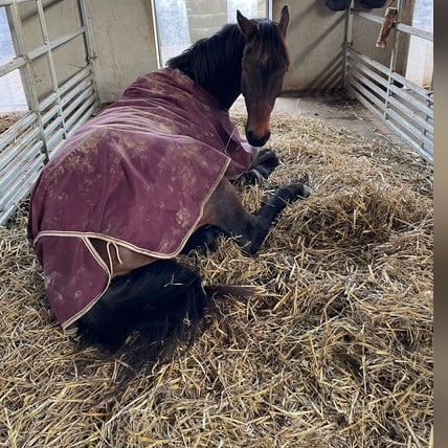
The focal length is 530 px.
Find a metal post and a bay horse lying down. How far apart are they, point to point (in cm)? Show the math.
Metal post: at (15, 23), depth ≈ 352.3 cm
Bay horse lying down: at (159, 188), depth ≈ 218.1 cm
Difference in the image plane ≈ 150.9 cm
Depth difference = 352.3 − 218.1 = 134.2 cm
Straight-line distance = √(difference in the image plane² + depth difference²) = √(150.9² + 134.2²) = 201.9 cm
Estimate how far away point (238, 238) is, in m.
2.607
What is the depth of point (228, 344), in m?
2.148
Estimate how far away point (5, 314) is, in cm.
242.5
